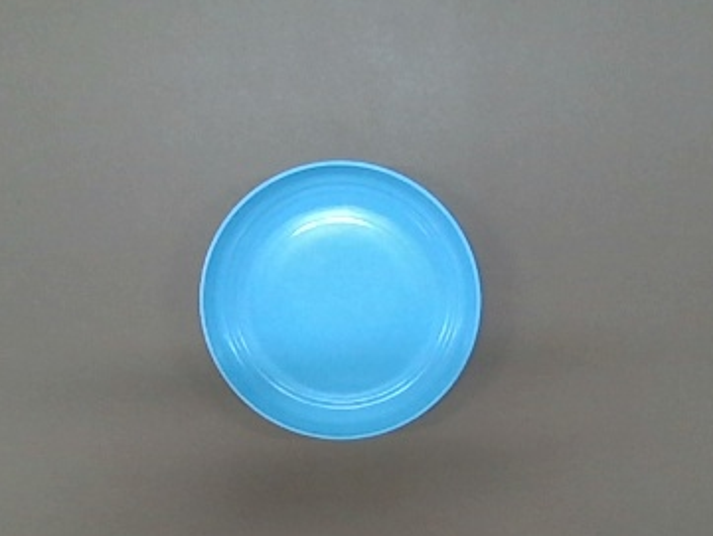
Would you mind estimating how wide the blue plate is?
19.6 cm

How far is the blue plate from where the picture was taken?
55.2 cm

